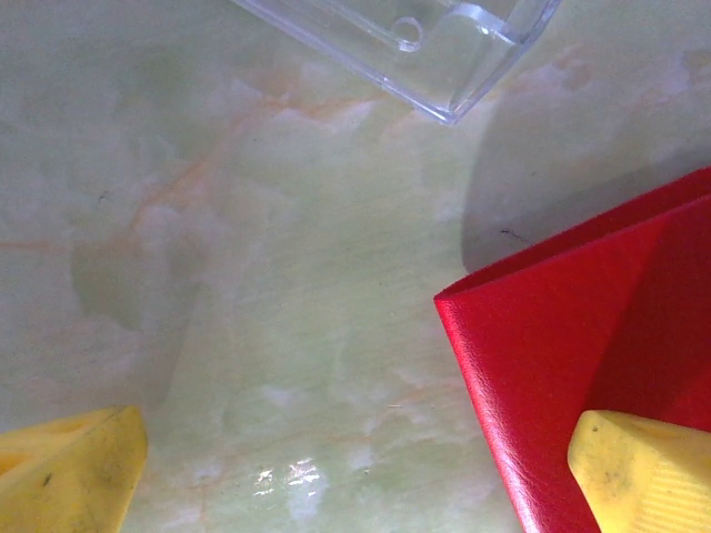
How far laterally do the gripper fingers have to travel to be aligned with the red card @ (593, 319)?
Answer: Just about 46mm to the right.
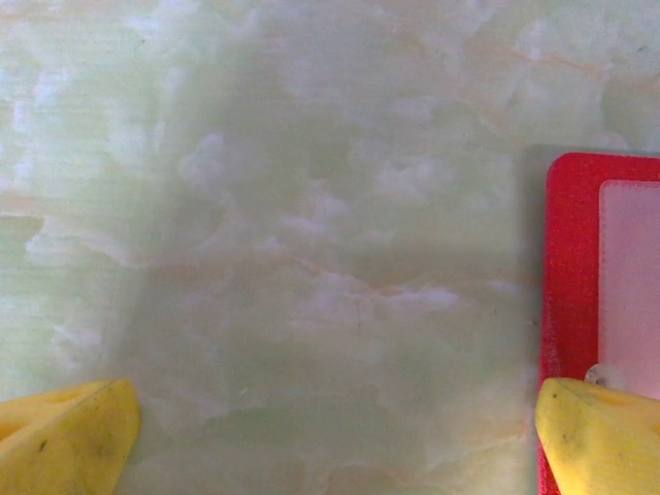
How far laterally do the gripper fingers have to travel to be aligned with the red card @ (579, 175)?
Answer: Just about 60mm to the right.
